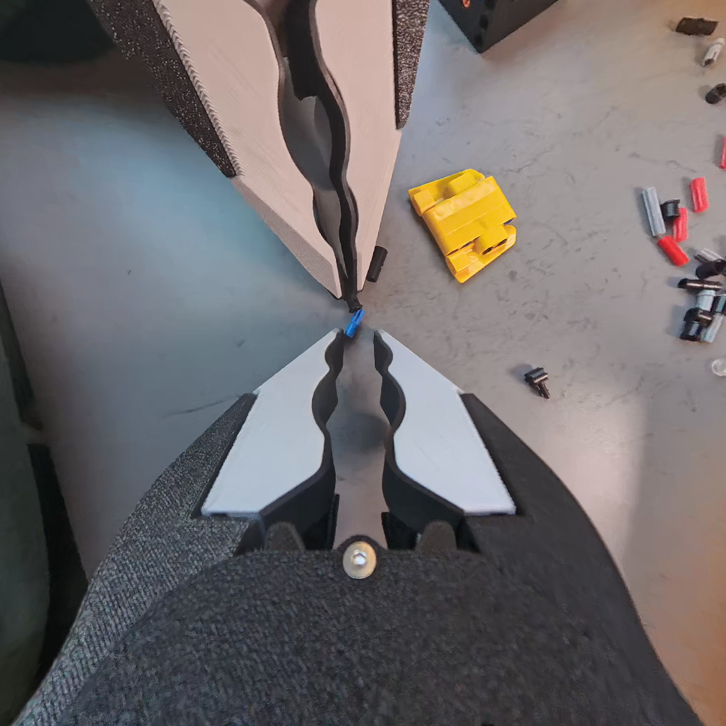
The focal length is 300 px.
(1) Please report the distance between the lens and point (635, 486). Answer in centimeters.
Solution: 14.6cm, roughly.
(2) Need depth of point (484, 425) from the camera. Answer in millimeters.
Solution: Close to 83mm.
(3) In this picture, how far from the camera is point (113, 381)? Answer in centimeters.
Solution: 16.1cm, roughly.
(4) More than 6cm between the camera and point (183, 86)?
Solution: yes
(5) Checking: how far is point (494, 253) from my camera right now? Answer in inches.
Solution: Close to 6.0in.
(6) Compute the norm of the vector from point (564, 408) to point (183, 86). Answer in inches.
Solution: Best guess: 7.4in.
